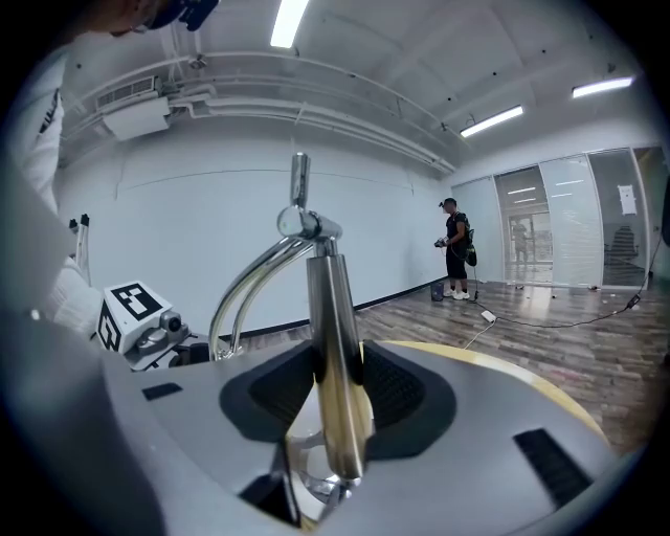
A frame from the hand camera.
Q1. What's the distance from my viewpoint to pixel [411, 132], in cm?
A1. 291.0

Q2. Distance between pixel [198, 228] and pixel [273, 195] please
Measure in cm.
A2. 109.5

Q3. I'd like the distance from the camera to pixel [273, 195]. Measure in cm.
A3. 200.6

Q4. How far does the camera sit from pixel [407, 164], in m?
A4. 3.152

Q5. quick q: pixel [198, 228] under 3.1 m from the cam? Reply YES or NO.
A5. YES

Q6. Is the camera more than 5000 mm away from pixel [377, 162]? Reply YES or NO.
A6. NO

